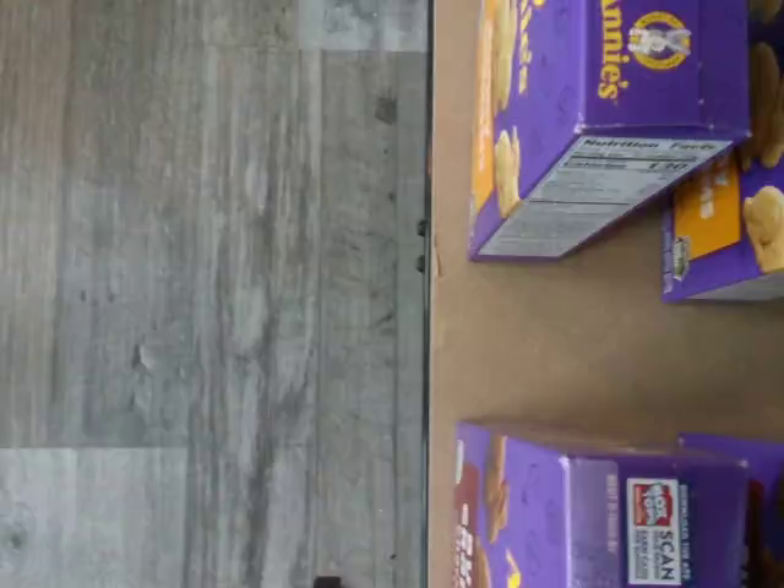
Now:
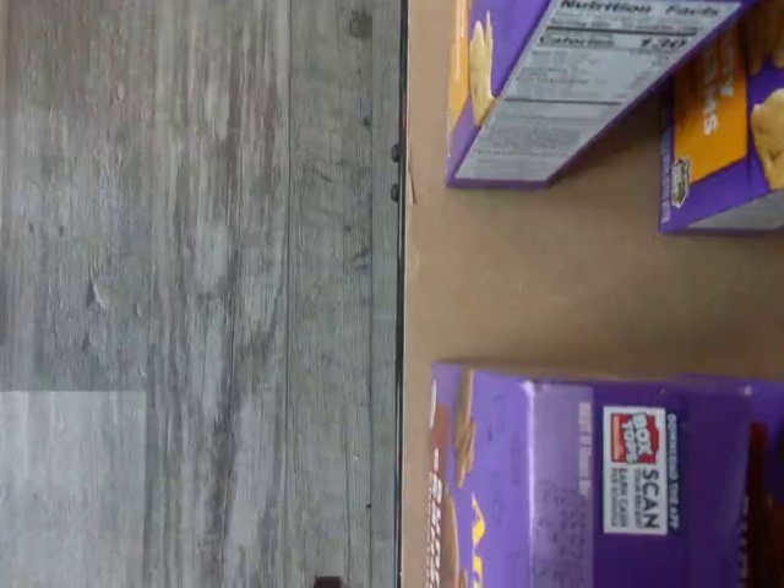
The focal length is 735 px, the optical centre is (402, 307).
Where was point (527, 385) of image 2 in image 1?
[563, 459]
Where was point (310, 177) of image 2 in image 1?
[340, 247]
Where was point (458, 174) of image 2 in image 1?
[481, 251]
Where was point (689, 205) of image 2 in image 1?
[688, 279]
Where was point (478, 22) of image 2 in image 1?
[504, 131]
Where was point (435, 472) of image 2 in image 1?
[464, 525]
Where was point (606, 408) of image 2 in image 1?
[630, 480]
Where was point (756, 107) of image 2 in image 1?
[748, 199]
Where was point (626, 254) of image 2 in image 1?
[633, 322]
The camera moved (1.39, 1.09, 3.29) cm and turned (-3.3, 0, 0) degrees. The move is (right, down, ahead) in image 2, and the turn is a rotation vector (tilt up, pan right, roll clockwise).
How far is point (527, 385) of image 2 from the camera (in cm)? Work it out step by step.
Match in image 1: (563, 459)
Lens distortion: small
Corrected for the turn = (563, 459) rotated by (3.3, 0, 0) degrees = (561, 415)
Shift in x = 561 − 527 = 34 px
Pixels from centre = 561 − 402 = 159 px
Depth = (focal length × move right − pixels from centre × move ahead) ÷ shift = (735 × 1.39 − 159 × 3.29) ÷ 34 = (1021.65 − 523.11) ÷ 34 = 498.54 ÷ 34 = 14.7 cm
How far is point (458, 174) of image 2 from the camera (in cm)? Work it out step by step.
Match in image 1: (481, 251)
Lens distortion: small
Corrected for the turn = (481, 251) rotated by (3.3, 0, 0) degrees = (481, 208)
Shift in y = 208 − 174 = 34 px
Pixels from centre = 208 − 307 = -99 px
Depth = (focal length × move down − pixels from centre × move ahead) ÷ shift = (735 × 1.09 − (-99) × 3.29) ÷ 34 = (801.15 − (-325.71)) ÷ 34 = 1126.86 ÷ 34 = 33.1 cm
